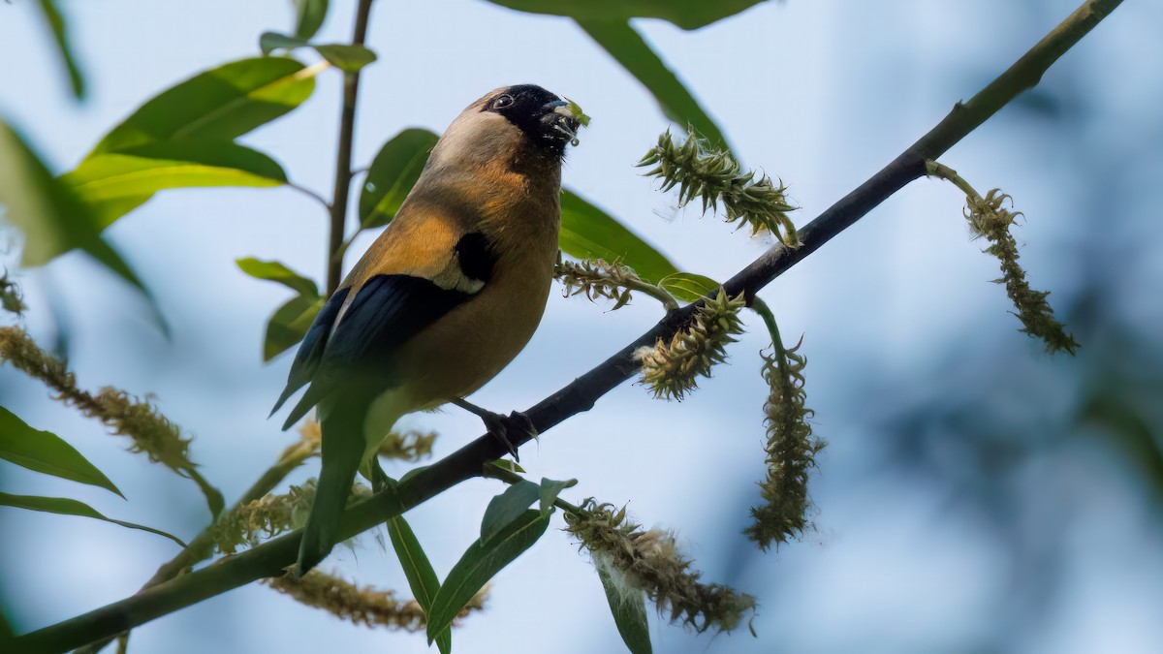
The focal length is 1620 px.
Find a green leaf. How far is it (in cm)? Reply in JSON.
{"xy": [215, 104], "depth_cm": 40.9}
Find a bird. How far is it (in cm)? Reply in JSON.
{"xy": [435, 294], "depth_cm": 41.2}
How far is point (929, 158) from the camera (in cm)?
32.8
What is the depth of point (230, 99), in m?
0.410
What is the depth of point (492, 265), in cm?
42.1
